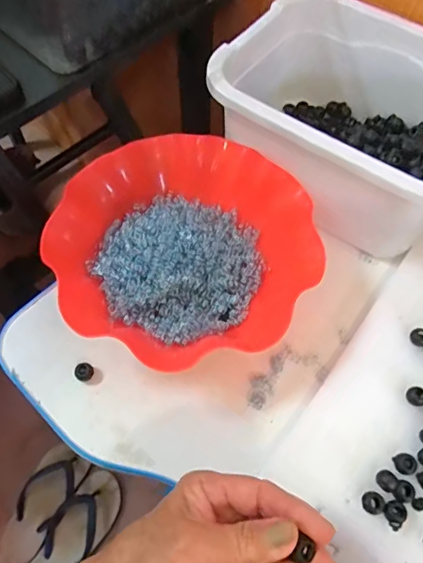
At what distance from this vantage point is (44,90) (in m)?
0.440

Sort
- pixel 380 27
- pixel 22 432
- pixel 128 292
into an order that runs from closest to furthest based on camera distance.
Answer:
pixel 128 292, pixel 380 27, pixel 22 432

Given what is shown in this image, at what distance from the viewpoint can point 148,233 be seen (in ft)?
1.386

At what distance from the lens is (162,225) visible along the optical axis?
0.431 m

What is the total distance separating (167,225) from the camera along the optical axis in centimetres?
43.3

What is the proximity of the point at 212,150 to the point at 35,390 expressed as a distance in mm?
274

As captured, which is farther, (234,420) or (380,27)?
(380,27)

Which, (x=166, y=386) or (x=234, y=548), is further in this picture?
(x=166, y=386)

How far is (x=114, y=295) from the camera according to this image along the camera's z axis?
0.407 meters

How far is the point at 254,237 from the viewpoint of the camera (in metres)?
0.460

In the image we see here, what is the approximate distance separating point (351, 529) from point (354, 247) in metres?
0.255

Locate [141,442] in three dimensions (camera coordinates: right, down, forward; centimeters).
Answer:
(-5.6, 12.8, 37.4)

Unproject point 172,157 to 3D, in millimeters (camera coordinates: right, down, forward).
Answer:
(-38, -123, 469)

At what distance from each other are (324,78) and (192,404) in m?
0.381

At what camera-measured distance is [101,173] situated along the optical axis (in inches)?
17.91

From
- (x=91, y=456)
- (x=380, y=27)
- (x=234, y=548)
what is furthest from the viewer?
(x=380, y=27)

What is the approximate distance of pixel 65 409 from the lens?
0.390 meters

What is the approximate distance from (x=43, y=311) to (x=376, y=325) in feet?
0.989

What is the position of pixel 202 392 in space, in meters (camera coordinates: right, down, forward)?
(-0.007, 0.093, 0.398)

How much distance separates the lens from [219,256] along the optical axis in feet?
1.420

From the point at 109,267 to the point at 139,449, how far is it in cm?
15.5

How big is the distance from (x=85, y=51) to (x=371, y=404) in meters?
0.408

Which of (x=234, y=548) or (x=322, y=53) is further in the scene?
(x=322, y=53)
